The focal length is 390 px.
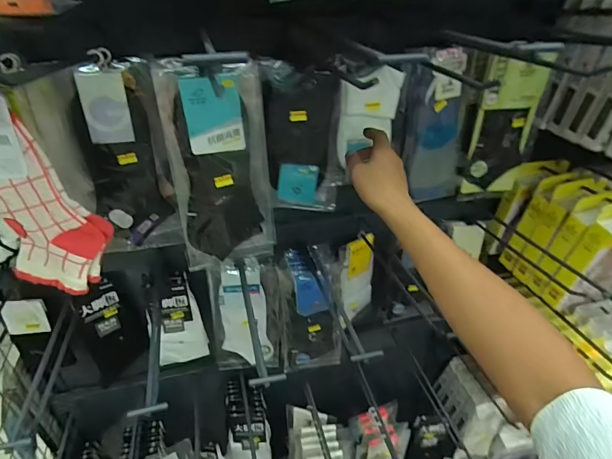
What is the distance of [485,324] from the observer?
352 millimetres

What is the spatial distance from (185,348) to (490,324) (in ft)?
1.844

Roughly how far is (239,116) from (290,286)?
31.9cm

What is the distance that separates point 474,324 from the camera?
1.185ft

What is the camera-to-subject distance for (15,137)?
1.219 feet

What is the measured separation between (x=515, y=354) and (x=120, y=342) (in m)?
0.678

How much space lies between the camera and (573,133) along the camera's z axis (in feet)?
2.069

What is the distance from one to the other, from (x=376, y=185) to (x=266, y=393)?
0.723 m

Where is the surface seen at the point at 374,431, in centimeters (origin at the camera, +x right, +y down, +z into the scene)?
(14.2, 41.6, 79.9)

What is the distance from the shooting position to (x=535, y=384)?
306 mm

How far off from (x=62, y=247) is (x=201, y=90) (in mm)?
231

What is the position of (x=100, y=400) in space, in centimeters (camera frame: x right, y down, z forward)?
(-46.5, 38.7, 87.7)

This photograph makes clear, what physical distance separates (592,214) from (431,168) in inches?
10.53

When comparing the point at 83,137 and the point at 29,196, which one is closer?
the point at 29,196

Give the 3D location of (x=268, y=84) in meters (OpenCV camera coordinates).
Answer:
(-0.049, -0.192, 0.515)

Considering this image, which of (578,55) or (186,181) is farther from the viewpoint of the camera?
(578,55)

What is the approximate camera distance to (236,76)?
43.4 cm

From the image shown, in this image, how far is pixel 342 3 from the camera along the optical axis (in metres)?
0.548

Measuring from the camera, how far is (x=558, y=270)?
67.2 cm

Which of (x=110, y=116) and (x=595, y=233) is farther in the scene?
(x=595, y=233)

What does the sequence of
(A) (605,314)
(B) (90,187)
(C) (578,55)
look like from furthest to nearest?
1. (A) (605,314)
2. (C) (578,55)
3. (B) (90,187)

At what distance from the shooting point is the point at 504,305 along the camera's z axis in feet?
1.107

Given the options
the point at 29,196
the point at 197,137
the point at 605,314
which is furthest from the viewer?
the point at 605,314
